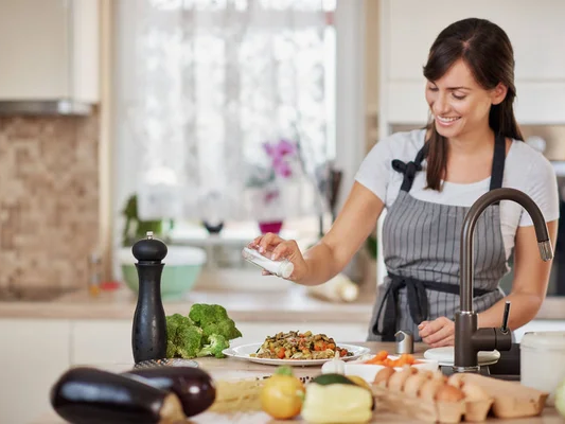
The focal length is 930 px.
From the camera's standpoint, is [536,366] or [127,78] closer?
[536,366]

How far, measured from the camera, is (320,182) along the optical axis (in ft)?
13.4

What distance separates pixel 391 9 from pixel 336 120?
31.1 inches

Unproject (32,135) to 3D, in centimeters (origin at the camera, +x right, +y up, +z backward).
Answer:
(-112, 34, -418)

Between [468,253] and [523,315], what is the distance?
69 centimetres

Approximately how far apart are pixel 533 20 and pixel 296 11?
1.06m

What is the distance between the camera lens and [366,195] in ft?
8.39

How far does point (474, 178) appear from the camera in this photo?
98.0 inches

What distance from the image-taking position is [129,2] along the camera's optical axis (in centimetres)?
407

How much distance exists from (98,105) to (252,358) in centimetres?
248

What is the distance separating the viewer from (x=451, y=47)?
2.32 m

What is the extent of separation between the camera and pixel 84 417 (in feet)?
4.57

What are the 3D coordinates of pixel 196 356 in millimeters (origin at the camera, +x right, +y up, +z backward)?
(-186, -313, -2023)

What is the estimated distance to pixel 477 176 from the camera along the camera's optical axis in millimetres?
2492

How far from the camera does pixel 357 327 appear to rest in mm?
3505

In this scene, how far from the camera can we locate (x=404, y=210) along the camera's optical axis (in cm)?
251

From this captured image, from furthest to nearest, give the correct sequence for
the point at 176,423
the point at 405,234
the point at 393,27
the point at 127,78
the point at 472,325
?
1. the point at 127,78
2. the point at 393,27
3. the point at 405,234
4. the point at 472,325
5. the point at 176,423

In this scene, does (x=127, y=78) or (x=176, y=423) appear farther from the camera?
(x=127, y=78)

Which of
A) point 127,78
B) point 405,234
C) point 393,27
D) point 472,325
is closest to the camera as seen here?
point 472,325

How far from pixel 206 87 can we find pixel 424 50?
103 centimetres

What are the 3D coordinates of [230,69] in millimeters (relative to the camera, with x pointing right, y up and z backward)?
(-223, 612, -4011)

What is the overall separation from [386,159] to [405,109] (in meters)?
0.96

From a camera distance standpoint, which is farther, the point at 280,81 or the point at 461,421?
the point at 280,81
